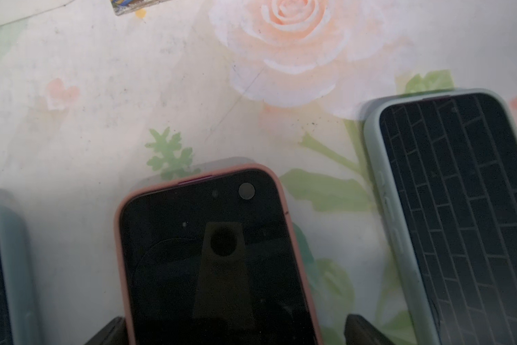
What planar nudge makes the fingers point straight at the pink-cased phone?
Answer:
Left 0.8 inches, up 1.8 inches
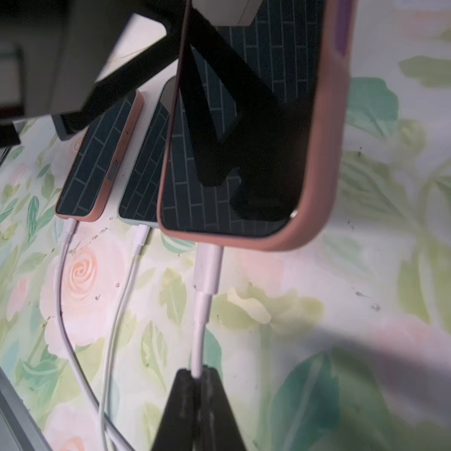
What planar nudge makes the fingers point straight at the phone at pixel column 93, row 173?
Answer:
Left 4.1 inches, up 0.9 inches
